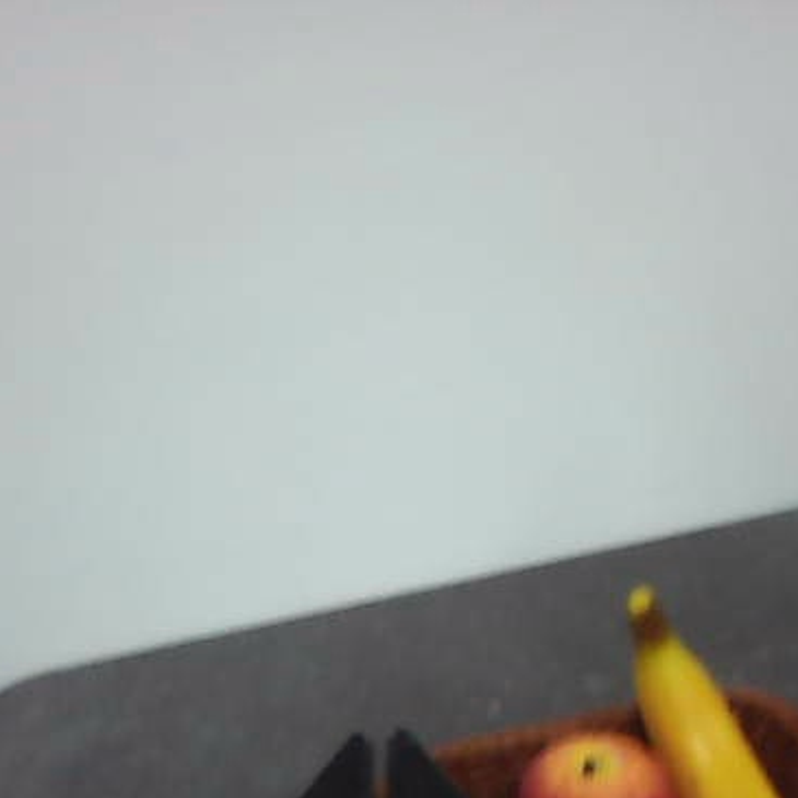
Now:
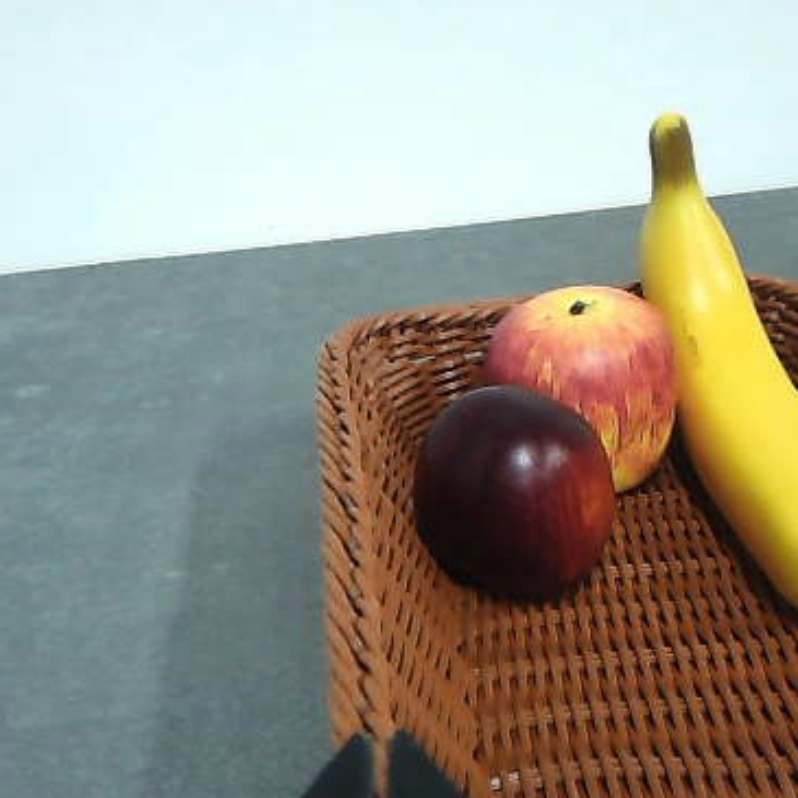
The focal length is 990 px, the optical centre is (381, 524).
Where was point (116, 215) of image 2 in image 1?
[168, 606]
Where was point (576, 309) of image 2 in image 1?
[588, 768]
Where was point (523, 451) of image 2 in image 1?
out of view
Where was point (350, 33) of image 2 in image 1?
[361, 441]
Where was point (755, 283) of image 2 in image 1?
[740, 701]
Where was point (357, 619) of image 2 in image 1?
out of view
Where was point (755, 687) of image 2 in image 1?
out of view
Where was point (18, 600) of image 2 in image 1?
out of view
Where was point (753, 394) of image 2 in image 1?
out of view
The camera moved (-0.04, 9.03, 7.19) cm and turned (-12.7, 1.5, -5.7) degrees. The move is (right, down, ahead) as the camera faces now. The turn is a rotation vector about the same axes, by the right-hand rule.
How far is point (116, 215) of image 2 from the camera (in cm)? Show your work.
Match in image 1: (168, 606)
Lens distortion: small
With the camera's turn undone = (168, 606) rotated by (12.7, -1.5, 5.7) degrees = (143, 362)
Parallax in y = 362 − 215 = 147 px
Pixels from centre = 362 − 524 = -162 px
Depth = (focal length × move down − pixels from centre × move ahead) ÷ parallax = (990 × 9.03 − (-162) × 7.19) ÷ 147 = (8939.7 − (-1164.78)) ÷ 147 = 10104.48 ÷ 147 = 68.7 cm
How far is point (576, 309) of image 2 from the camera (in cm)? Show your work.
Match in image 1: (588, 768)
Lens distortion: small
With the camera's turn undone = (588, 768) rotated by (12.7, -1.5, 5.7) degrees = (541, 561)
Parallax in y = 561 − 309 = 252 px
Pixels from centre = 561 − 524 = 37 px
Depth = (focal length × move down − pixels from centre × move ahead) ÷ parallax = (990 × 9.03 − 37 × 7.19) ÷ 252 = (8939.7 − 266.03) ÷ 252 = 8673.67 ÷ 252 = 34.4 cm
